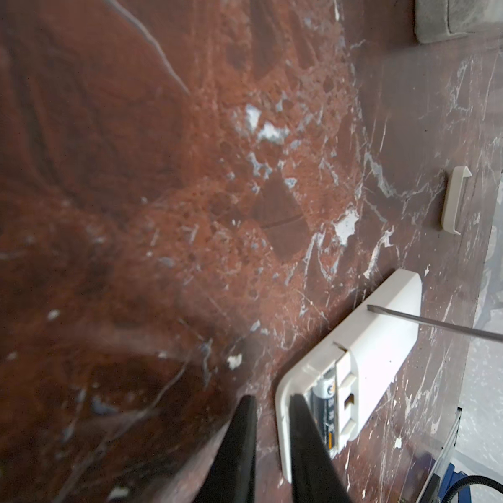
Question: Suppose a robot drags the white remote control at column 374, row 344 a little to the left. Relative to the image, is that toward the centre or away from the centre?
Answer: toward the centre

Question: If one arm comes in from the left edge of the photo and another from the right, which arm is nearer to the white remote control at column 374, row 344, left or right?
Answer: right

